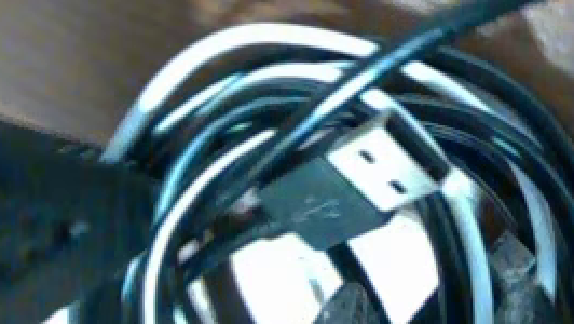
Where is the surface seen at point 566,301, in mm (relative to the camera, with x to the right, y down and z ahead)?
(45, 23, 108)

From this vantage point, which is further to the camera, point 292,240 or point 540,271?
point 292,240

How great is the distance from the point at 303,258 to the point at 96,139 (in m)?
0.05

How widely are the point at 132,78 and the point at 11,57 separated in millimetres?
31

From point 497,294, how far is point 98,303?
0.07 metres

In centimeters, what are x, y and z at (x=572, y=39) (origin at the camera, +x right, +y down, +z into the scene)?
(4.6, -1.9, 10.5)

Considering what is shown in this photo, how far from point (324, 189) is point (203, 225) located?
0.089ft

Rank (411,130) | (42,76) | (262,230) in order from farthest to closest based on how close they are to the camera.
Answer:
(42,76) > (262,230) > (411,130)

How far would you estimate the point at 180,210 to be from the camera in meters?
0.13

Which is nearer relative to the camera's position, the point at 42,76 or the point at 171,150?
the point at 171,150

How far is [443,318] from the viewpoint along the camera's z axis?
0.12m

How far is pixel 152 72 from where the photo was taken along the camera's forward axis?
144 millimetres

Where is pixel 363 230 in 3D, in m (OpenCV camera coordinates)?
(0.013, 0.011, 0.115)

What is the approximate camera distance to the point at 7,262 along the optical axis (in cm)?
11.9

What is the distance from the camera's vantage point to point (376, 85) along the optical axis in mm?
112

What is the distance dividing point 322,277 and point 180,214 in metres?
0.03

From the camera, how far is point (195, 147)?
13.0 cm

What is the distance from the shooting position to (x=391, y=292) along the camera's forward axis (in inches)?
4.97

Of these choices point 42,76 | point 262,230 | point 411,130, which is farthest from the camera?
point 42,76

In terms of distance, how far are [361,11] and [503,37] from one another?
0.03 meters

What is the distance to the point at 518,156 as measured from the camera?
106 mm

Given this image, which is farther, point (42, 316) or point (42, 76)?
point (42, 76)

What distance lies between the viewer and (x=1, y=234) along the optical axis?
0.385ft
